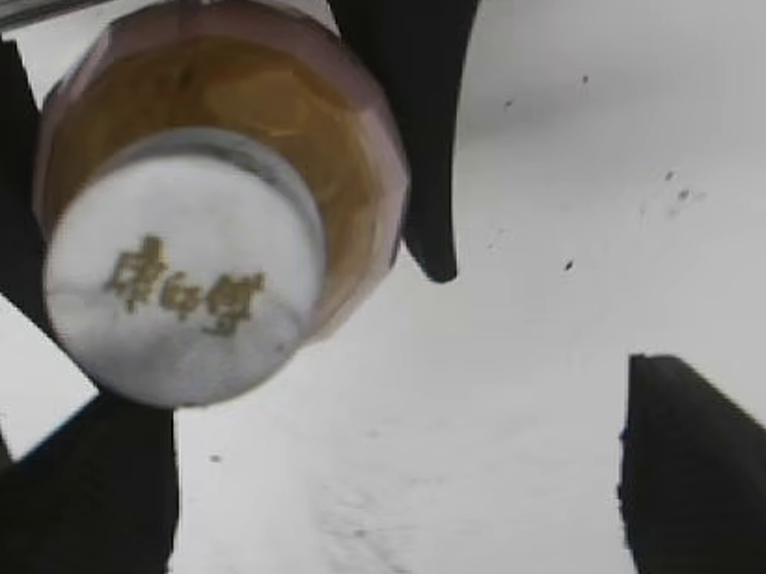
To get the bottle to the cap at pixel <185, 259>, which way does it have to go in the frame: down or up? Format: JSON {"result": "down"}
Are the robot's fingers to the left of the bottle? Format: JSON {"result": false}
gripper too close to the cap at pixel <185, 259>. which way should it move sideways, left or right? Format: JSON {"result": "right"}
